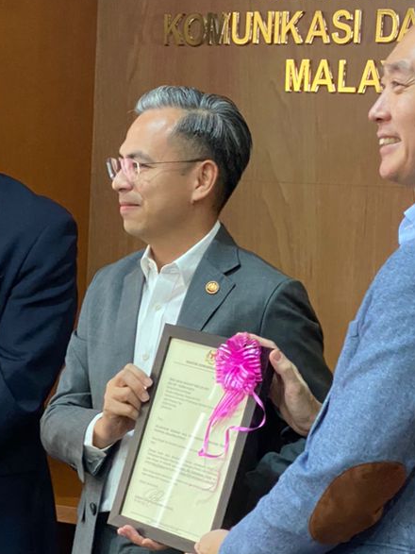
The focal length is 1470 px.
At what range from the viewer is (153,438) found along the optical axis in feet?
7.85

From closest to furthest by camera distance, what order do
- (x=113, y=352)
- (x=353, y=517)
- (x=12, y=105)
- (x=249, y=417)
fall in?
(x=353, y=517), (x=249, y=417), (x=113, y=352), (x=12, y=105)

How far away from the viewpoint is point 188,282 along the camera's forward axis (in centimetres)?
264

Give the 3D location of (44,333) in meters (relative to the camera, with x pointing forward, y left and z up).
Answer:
(2.98, 0.33, -0.11)

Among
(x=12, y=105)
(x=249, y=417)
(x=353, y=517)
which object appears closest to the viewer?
(x=353, y=517)

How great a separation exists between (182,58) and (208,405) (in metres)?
1.81

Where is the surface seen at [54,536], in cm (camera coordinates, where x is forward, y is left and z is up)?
(311, 33, -55)

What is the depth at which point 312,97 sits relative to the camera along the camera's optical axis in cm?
380

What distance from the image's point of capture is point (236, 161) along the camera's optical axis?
2687mm

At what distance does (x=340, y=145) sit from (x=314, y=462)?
1.99 metres

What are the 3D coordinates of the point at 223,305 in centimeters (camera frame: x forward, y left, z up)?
(258, -3, -5)

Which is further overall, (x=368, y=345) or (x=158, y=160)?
(x=158, y=160)

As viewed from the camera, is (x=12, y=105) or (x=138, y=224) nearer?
(x=138, y=224)

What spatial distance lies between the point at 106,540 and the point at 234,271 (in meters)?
0.53

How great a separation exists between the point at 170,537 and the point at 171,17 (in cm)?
202

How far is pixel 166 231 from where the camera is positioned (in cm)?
264

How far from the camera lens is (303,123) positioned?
12.5 feet

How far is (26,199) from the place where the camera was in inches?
121

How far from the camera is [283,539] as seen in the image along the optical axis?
1896 mm

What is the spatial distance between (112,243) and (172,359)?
5.41ft

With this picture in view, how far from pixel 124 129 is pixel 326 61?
593 mm

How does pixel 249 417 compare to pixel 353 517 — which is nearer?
pixel 353 517

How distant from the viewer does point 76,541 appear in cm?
267
